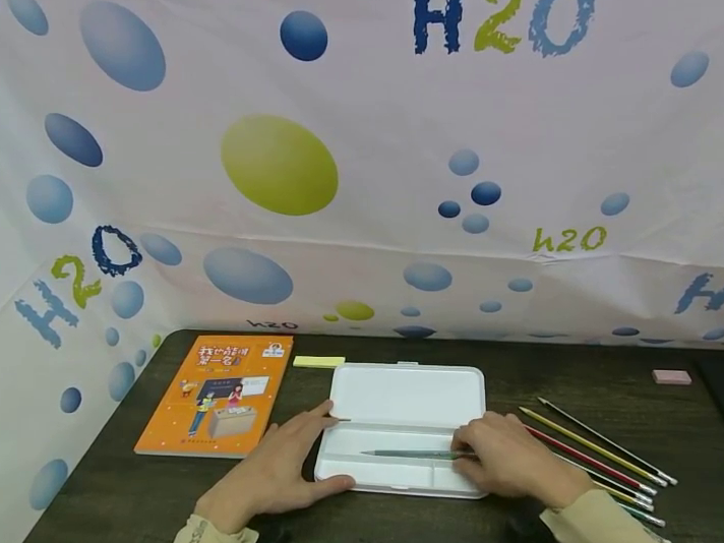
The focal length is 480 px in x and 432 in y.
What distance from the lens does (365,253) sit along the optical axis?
22.53 inches

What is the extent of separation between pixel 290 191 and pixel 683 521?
1.871 ft

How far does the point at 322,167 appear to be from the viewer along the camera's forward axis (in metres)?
0.483

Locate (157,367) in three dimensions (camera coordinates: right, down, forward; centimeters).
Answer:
(-31.0, 16.3, 73.3)

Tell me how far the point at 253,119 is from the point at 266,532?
1.497 ft

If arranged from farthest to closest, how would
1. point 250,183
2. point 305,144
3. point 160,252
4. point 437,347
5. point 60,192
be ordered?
1. point 437,347
2. point 160,252
3. point 60,192
4. point 250,183
5. point 305,144

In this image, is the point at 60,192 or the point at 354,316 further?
the point at 354,316

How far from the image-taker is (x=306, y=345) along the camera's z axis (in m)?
0.749

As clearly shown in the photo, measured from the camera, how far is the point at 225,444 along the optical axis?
59.8 centimetres

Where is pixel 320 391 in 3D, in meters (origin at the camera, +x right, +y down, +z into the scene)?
(-0.059, 0.188, 0.672)

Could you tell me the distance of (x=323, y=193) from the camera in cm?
51.0

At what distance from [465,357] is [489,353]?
3.6 centimetres

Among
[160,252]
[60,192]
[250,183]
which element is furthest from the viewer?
[160,252]

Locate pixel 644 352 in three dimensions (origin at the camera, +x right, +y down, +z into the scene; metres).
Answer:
(0.422, 0.134, 0.698)

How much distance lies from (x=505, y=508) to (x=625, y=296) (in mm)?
305

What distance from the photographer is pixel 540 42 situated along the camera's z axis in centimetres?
37.4

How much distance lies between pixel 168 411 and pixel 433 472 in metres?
0.359

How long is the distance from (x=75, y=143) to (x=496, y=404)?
0.611 metres

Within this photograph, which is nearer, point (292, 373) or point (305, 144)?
point (305, 144)

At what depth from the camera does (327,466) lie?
567 millimetres

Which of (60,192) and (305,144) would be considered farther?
(60,192)

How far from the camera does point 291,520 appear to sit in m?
0.515

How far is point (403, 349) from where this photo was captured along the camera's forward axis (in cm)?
73.7
